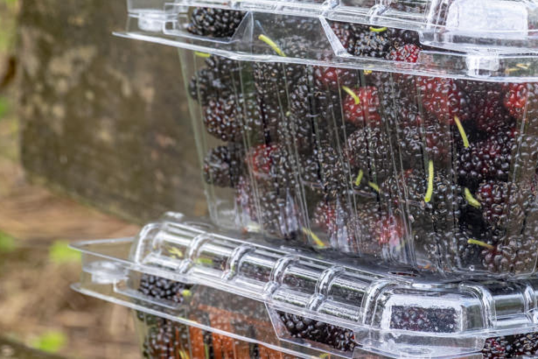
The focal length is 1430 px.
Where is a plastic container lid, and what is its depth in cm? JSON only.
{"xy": [425, 10], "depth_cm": 40.8}
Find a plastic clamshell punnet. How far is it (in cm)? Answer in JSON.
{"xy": [425, 107], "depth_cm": 40.6}
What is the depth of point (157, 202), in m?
0.61
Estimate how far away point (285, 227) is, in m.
0.46
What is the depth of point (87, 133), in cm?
63.4
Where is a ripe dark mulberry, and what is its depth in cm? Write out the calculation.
Location: (318, 332)
Endpoints: (280, 319), (354, 344)
Size in the image = √((354 − 280)² + (344 − 319)²) = 78 px
Actual size ≈ 2.4 cm
Depth = focal length × actual size / size in the image = 1430 × 2.4 / 78 = 44.0 cm
